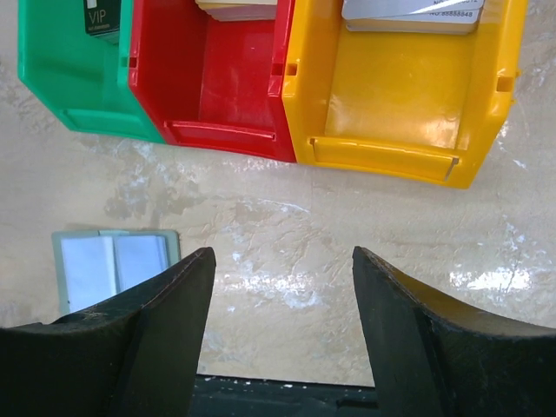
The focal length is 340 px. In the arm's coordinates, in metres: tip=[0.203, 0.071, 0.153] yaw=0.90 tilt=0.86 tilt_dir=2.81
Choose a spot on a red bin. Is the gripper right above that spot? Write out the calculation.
Red bin: at (207, 76)
Going straight down, the gripper lands at: (347, 222)
Offset right in the image ~ -0.123 m
Offset up in the image ~ 0.128 m
Image right, in the arm's axes = (cos(yaw), sin(yaw)) = (cos(0.90), sin(0.90)) = (0.622, 0.783)
Image up, in the arm's axes = (-sin(yaw), cos(yaw)) = (-0.783, 0.622)
Move = offset right * image right + offset up * image up = -0.123 * (0.622, 0.783) + 0.128 * (-0.783, 0.622) = (-0.177, -0.017) m
Target = tip + move = (0.203, 0.071) + (-0.177, -0.017) = (0.026, 0.054) m
Distance to move = sqrt((-0.177)**2 + (-0.017)**2) = 0.178 m
Lined up (within 0.02 m)? 0.178 >= 0.02, so no
